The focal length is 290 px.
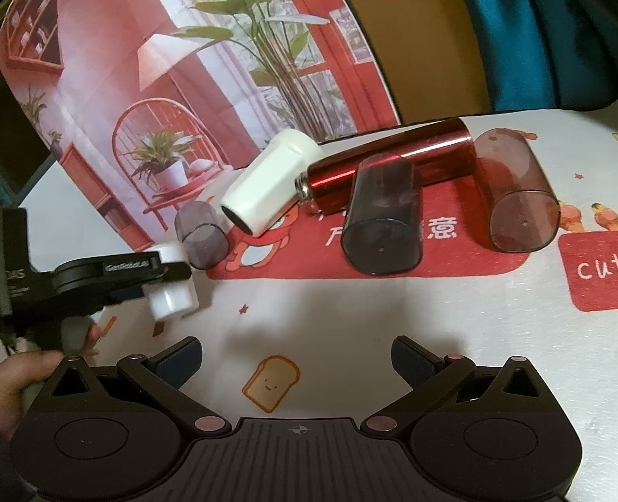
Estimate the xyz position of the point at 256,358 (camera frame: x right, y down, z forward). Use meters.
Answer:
(-0.045, 0.092, 0.237)

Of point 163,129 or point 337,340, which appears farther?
point 163,129

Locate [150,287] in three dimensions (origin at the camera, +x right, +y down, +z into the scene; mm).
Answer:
(-136, 30, 225)

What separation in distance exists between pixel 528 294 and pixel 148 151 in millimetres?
1028

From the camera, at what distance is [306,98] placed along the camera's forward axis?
0.664m

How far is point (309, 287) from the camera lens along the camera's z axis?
0.272 meters

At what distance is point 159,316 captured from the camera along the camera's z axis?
23.4cm

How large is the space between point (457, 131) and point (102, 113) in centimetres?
103.5

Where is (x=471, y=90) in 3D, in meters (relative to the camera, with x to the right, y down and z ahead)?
(0.299, -0.297, 0.414)

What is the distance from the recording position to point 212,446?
45mm

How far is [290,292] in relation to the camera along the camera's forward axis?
278mm

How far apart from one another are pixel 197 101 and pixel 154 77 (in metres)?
0.162

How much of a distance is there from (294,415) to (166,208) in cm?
101.8

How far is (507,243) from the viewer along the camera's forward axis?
188 millimetres

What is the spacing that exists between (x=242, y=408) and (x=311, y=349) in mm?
75

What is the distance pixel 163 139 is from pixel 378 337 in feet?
2.917

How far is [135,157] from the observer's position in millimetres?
854

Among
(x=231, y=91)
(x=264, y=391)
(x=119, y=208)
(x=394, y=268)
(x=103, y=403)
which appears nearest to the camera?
(x=103, y=403)

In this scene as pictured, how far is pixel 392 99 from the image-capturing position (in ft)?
2.046

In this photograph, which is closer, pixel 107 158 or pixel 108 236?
pixel 107 158

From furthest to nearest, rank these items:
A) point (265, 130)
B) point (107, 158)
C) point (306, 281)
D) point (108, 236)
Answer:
point (108, 236) > point (107, 158) > point (265, 130) > point (306, 281)

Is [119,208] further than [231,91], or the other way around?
[119,208]

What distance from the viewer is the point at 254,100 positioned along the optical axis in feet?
2.261
